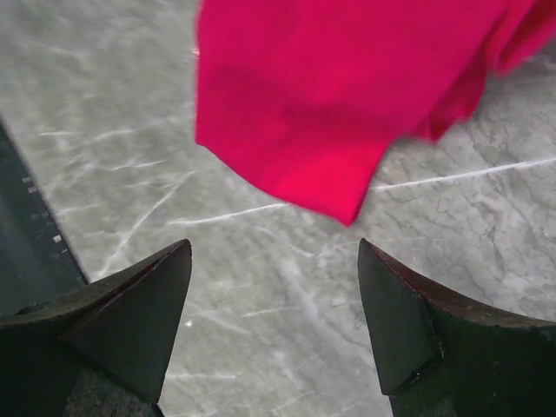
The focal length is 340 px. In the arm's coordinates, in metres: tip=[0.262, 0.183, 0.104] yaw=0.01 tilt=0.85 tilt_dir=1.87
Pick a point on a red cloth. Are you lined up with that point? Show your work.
Red cloth: pixel (311, 84)
Going straight down, the gripper lands at: (318, 225)
Offset right in the image ~ 0.007 m (measured parallel to the ground, though from here the point appears left of the landing spot)
Offset up in the image ~ 0.081 m
Image right, in the arm's axes = (cos(yaw), sin(yaw)) = (cos(0.01), sin(0.01)) = (1.000, 0.010)
Image up, in the arm's axes = (-sin(yaw), cos(yaw)) = (-0.010, 1.000)
Move = offset right * image right + offset up * image up = 0.007 * (1.000, 0.010) + 0.081 * (-0.010, 1.000) = (0.006, 0.081) m
Target = tip + move = (0.262, 0.183) + (0.006, 0.081) = (0.268, 0.264) m
Distance to move = sqrt(0.006**2 + 0.081**2) = 0.081 m
Lined up (within 0.02 m)? 0.081 >= 0.02, so no
